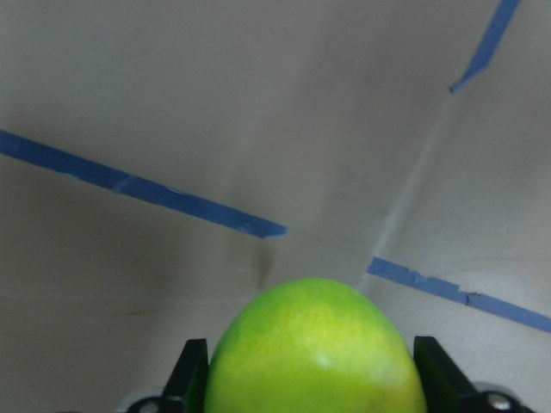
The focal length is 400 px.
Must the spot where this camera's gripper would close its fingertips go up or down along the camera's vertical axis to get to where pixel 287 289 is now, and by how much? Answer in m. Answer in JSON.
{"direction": "up", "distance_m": 0.021}

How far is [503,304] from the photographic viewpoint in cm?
23.9

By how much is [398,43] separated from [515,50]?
0.063 metres

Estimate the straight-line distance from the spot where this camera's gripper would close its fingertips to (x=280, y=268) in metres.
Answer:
0.056

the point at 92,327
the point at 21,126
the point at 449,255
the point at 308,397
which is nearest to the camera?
the point at 308,397

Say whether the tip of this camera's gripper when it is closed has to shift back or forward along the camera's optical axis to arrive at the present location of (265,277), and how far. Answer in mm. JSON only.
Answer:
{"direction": "forward", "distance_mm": 48}

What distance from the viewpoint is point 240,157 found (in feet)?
0.624

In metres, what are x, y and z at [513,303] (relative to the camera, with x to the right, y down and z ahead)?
(0.143, 0.058, 0.241)

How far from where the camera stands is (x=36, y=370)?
0.200 m

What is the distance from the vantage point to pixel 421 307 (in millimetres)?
230

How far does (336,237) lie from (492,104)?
106 mm

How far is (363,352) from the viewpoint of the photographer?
0.155m

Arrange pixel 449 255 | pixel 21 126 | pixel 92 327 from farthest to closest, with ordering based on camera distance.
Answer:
pixel 449 255
pixel 92 327
pixel 21 126

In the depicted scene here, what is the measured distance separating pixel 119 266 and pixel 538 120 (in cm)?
23.0

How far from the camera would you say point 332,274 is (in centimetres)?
21.5

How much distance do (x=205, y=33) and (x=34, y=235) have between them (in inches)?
4.71

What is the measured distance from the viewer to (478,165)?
213mm

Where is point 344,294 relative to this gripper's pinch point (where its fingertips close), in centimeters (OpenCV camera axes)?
(1.7, -1.9, 1.6)

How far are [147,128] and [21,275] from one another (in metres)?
0.092

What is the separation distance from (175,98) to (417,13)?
4.71 inches

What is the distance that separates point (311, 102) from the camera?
189 mm

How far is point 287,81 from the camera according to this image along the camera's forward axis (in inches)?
7.29

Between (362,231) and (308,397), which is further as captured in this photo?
(362,231)

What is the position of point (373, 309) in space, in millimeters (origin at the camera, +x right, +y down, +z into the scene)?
(42, 45, 178)

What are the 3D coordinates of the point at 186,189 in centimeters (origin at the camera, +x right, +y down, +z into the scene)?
(-4.3, -0.9, 19.0)

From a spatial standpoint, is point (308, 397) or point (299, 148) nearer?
point (308, 397)

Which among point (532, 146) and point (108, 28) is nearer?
point (108, 28)
